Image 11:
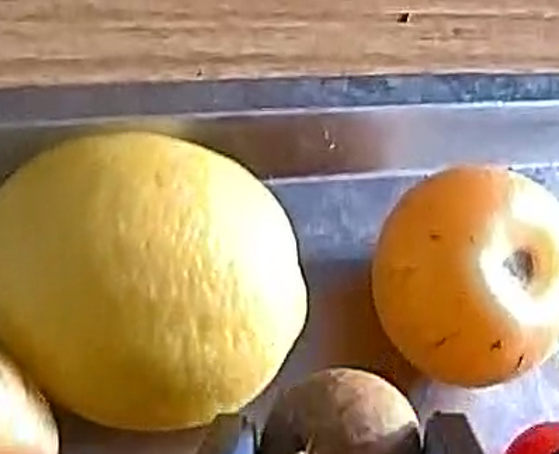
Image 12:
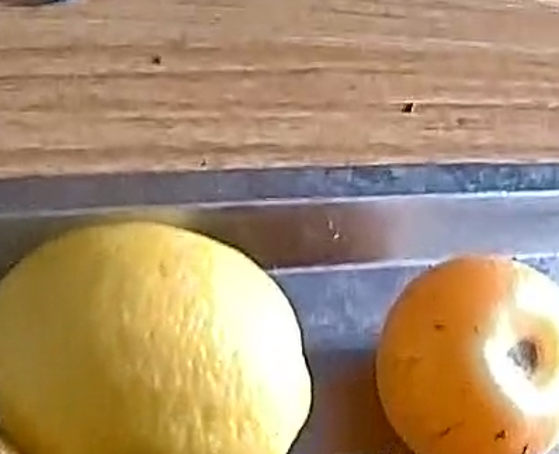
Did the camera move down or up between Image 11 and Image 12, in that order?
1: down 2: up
2
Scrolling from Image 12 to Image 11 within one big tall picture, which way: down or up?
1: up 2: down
2
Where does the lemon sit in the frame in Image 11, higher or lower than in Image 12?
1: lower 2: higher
2
